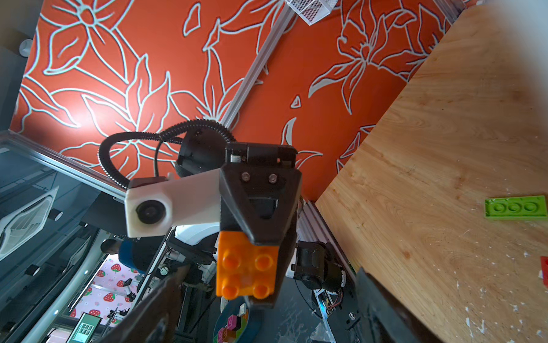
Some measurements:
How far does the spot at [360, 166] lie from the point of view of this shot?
The camera is 67.5 centimetres from the spot at [360, 166].
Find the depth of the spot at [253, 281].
About 10.8 centimetres.
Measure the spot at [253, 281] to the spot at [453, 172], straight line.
I get 50.5 centimetres.
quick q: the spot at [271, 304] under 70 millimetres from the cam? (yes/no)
No
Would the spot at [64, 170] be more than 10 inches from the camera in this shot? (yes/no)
Yes
